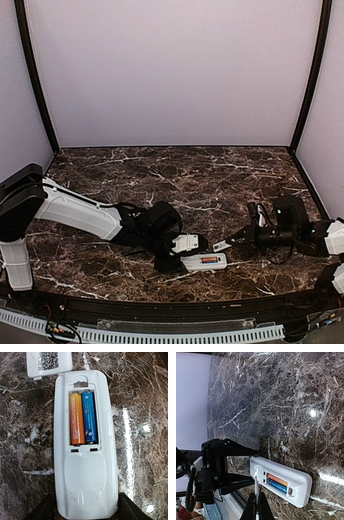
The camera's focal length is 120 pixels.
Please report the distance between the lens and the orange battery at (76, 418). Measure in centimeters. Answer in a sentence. Along the camera's viewing axis, the orange battery at (76, 418) is 8.9 cm out.
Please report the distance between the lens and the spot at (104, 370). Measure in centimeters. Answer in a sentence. Along the camera's viewing axis, the spot at (104, 370) is 12.3 cm out.
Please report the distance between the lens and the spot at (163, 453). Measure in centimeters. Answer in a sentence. Along the camera's viewing axis, the spot at (163, 453) is 10.1 cm out.
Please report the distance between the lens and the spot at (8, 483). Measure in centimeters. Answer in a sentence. Along the camera's viewing axis, the spot at (8, 483) is 10.0 cm out.
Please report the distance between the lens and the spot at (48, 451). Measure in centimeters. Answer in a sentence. Along the camera's viewing axis, the spot at (48, 451) is 10.6 cm out.
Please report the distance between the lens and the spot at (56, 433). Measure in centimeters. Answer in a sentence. Along the camera's viewing axis, the spot at (56, 433) is 9.0 cm out.
